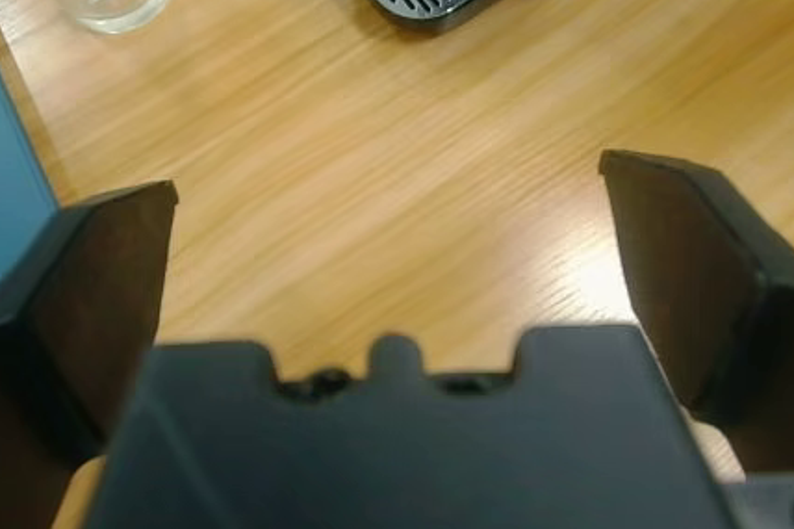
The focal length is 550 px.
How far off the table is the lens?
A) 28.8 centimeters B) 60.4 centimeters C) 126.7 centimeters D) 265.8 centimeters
A
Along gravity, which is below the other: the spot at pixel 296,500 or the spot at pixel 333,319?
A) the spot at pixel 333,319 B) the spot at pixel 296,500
A
